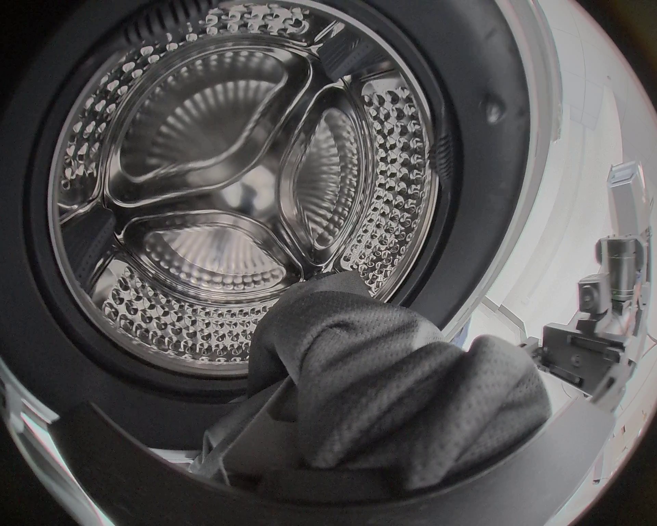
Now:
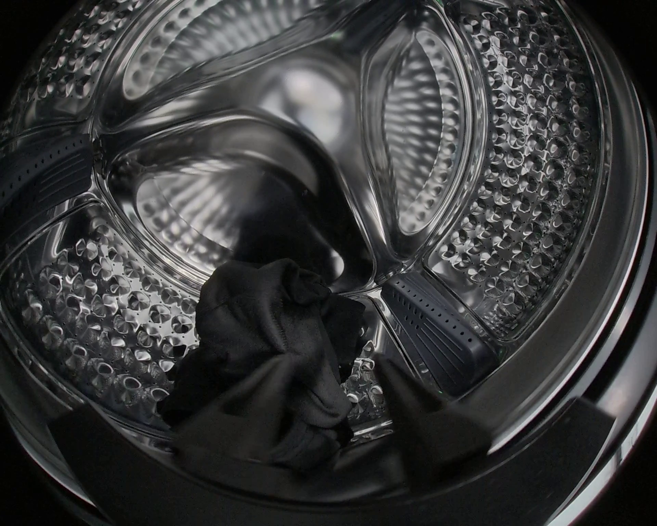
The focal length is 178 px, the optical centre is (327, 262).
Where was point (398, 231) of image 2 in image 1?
[314, 248]
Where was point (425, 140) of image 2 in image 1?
[326, 191]
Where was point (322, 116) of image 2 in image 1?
[258, 199]
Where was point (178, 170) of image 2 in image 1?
[175, 230]
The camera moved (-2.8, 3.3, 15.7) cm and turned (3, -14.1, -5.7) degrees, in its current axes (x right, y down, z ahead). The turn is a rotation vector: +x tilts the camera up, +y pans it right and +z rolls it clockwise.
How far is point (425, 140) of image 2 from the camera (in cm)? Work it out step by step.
Match in image 1: (326, 191)
Lens distortion: too large to triangulate
Depth by eye ≈ 17.9 cm
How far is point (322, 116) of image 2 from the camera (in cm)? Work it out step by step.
Match in image 1: (258, 199)
Lens distortion: too large to triangulate
Depth by eye ≈ 12.7 cm
